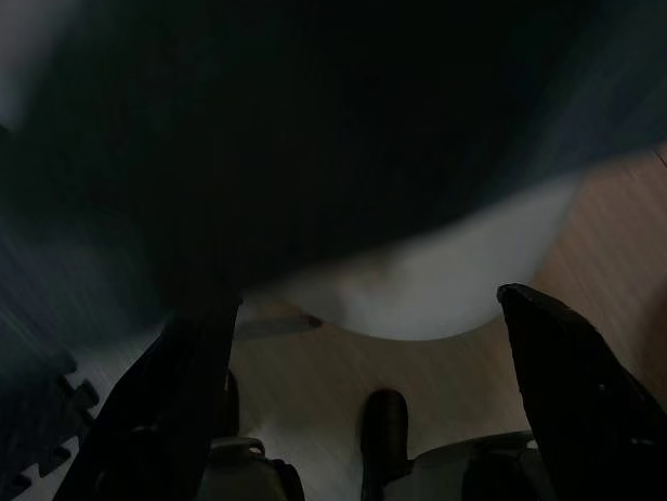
measured depth of the point at (211, 394) (mm): 86
the point at (455, 350) vs the point at (276, 473) nearer: point at (276, 473)
depth at the point at (298, 439) (mm): 597
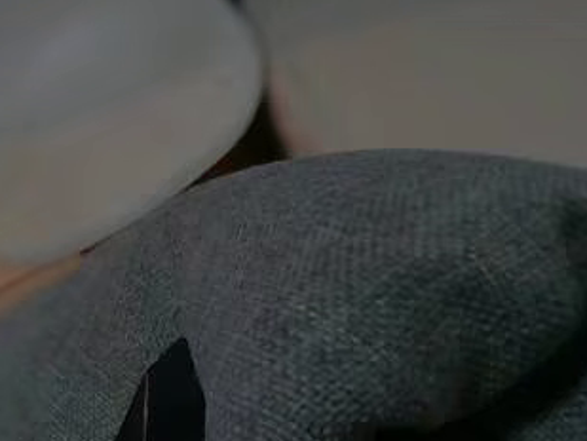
measured depth of the point at (116, 297) (mm): 122
the point at (263, 230) vs the point at (318, 422) nearer: point at (318, 422)
depth at the point at (208, 396) (mm): 73
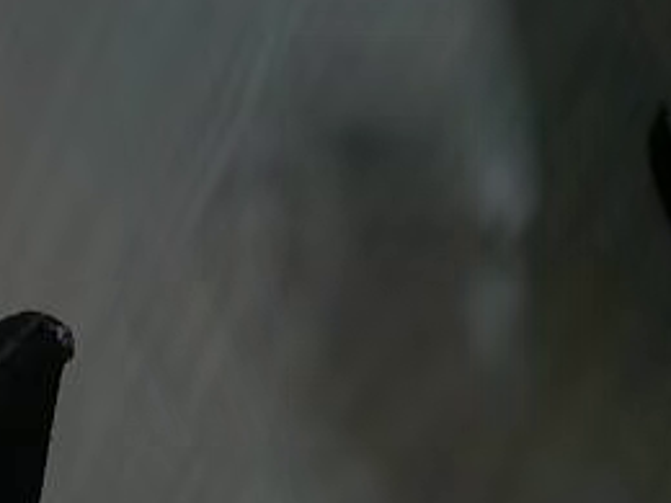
measured depth of the point at (460, 37) (mm): 562
depth at the point at (101, 27) (mm): 599
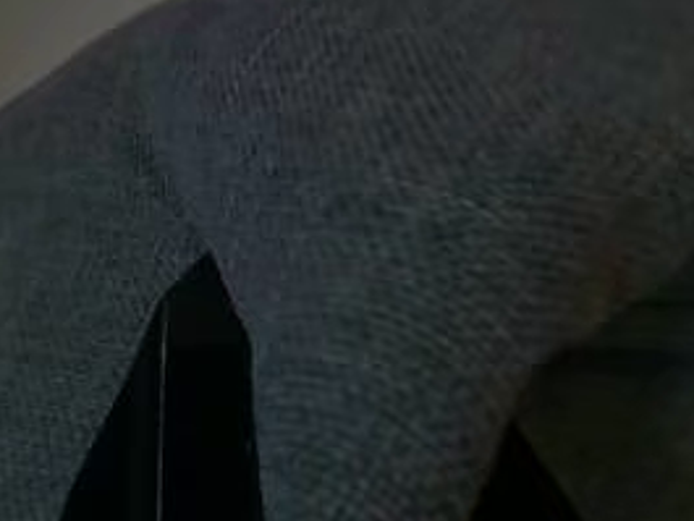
measured depth of the point at (87, 74) (mm): 124
depth at the point at (273, 383) (mm): 71
